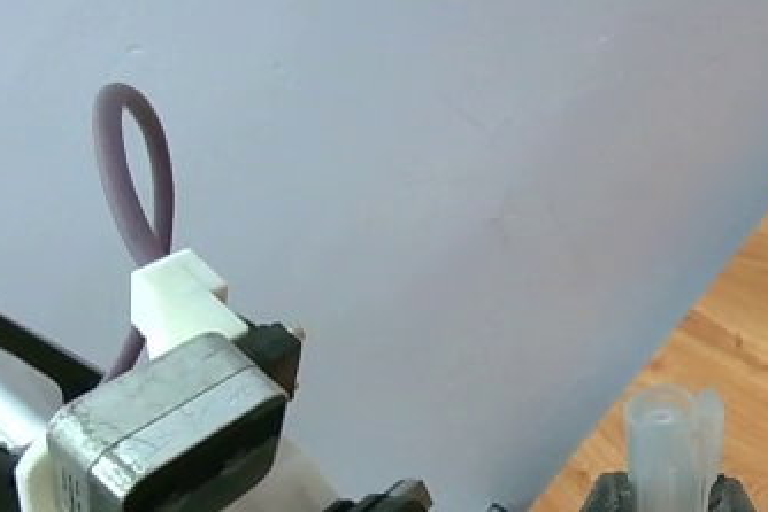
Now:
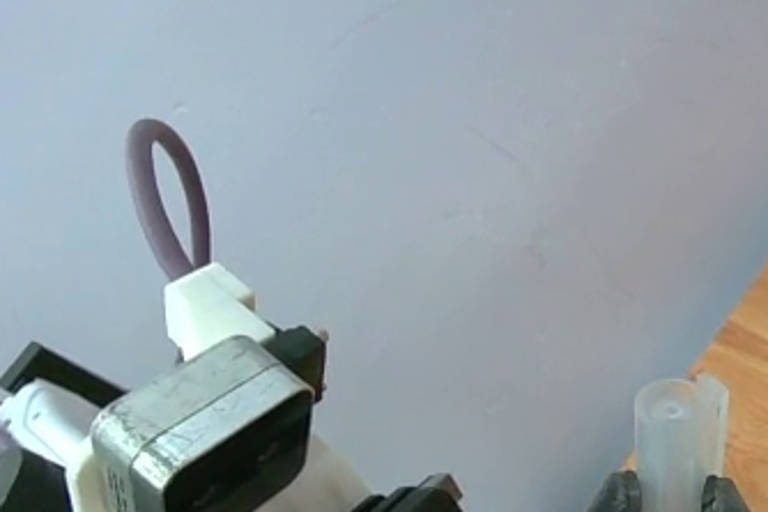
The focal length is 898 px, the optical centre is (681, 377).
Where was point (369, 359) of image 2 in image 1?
[322, 326]
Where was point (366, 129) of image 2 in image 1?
[332, 88]
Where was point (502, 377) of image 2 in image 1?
[459, 352]
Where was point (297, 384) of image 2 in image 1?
[271, 388]
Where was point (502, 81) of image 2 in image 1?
[477, 49]
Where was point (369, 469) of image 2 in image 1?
[316, 438]
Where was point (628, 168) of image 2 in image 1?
[601, 148]
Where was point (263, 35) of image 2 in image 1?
out of view
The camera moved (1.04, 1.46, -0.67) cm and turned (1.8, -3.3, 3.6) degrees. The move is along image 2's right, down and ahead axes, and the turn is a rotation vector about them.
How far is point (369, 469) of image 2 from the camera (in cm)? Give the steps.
Match in image 1: (316, 438)
Lens distortion: small
Without the rotation = (316, 438) rotated by (-1.8, 3.3, -3.6) degrees = (379, 486)
Parallax in y = 486 - 469 = 17 px
Pixels from centre = 486 - 377 = 109 px
Depth = (focal length * move down - pixels from centre * move ahead) / parallax = (898 * 1.46 - 109 * (-0.67)) / 17 = (1311.08 - (-73.03)) / 17 = 1384.11 / 17 = 81.4 cm
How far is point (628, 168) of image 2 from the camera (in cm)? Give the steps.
Match in image 1: (601, 148)
Lens distortion: small
Without the rotation = (601, 148) rotated by (-1.8, 3.3, -3.6) degrees = (640, 182)
Parallax in y = 182 - 168 = 14 px
Pixels from centre = 182 - 377 = -195 px
Depth = (focal length * move down - pixels from centre * move ahead) / parallax = (898 * 1.46 - (-195) * (-0.67)) / 14 = (1311.08 - 130.65) / 14 = 1180.43 / 14 = 84.3 cm
